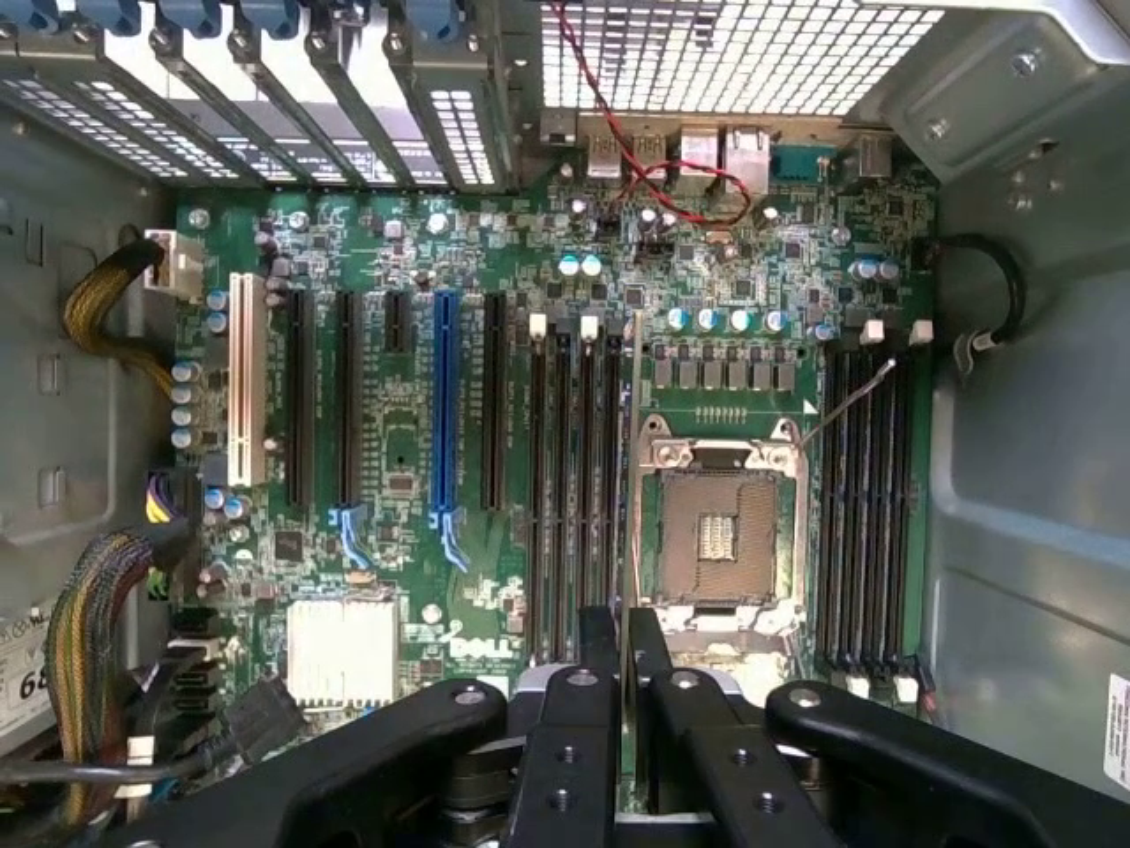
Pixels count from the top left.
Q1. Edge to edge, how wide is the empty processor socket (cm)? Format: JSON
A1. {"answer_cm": 4.8}

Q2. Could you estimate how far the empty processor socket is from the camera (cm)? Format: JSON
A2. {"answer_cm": 29.6}

